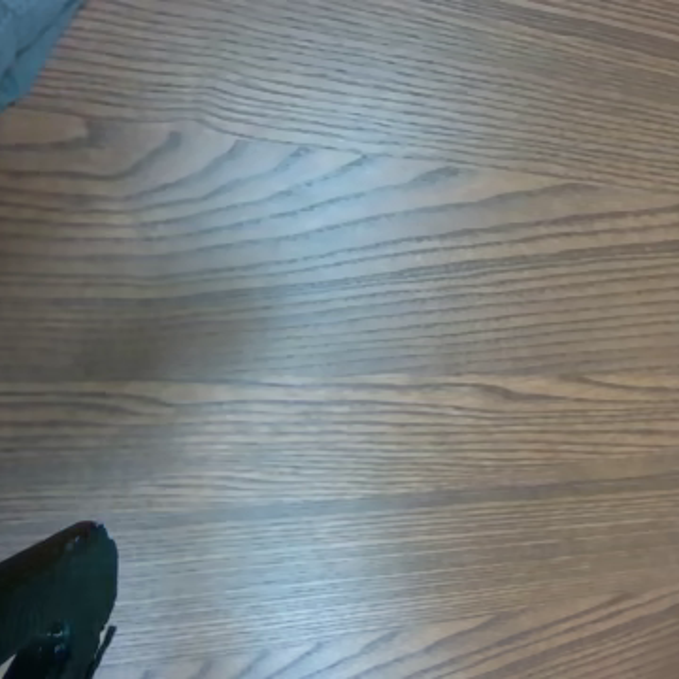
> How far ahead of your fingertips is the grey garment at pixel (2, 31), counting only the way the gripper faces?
16.9 centimeters.
